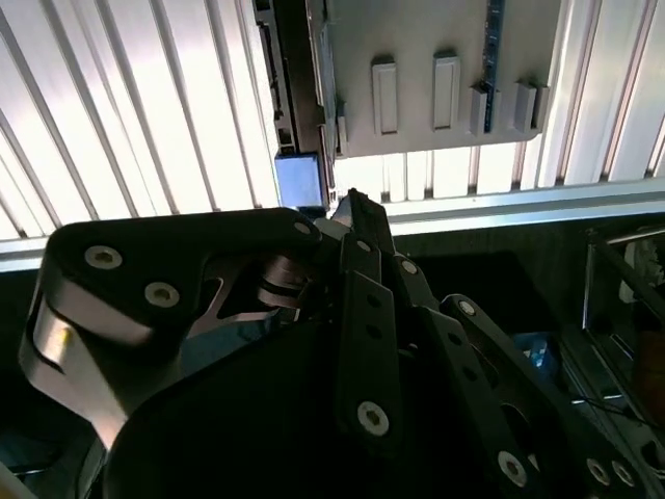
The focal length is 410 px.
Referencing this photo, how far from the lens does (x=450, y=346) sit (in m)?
0.093

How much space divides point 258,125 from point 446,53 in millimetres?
158

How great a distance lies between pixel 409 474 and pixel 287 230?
0.220 ft

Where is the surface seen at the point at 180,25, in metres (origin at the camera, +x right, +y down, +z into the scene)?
(-0.113, -0.165, 0.304)

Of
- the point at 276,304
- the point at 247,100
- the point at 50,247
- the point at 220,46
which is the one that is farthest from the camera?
the point at 247,100

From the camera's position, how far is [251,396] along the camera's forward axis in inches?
2.72

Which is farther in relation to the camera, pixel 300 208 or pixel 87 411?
pixel 300 208

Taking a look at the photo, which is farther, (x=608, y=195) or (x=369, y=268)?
(x=608, y=195)

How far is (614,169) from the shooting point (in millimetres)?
362

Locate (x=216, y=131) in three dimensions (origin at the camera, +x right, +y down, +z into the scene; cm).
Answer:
(-9.7, -9.7, 34.8)

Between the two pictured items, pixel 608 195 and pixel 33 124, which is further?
pixel 608 195

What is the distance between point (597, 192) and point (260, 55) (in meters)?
0.322

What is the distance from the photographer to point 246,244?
0.331ft

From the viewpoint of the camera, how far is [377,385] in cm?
7.4

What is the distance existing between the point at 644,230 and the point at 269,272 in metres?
1.345

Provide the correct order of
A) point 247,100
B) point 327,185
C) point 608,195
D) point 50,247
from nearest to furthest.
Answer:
point 50,247, point 327,185, point 247,100, point 608,195

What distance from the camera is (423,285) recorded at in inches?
4.97

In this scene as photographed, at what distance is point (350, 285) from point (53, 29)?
342 mm

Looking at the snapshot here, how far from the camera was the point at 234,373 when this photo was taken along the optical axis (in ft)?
0.235

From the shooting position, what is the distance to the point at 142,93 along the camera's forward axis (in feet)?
1.084

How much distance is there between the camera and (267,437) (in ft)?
0.209

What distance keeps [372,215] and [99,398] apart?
108 millimetres

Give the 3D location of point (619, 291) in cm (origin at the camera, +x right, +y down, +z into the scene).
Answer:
(89.8, 14.1, 126.7)
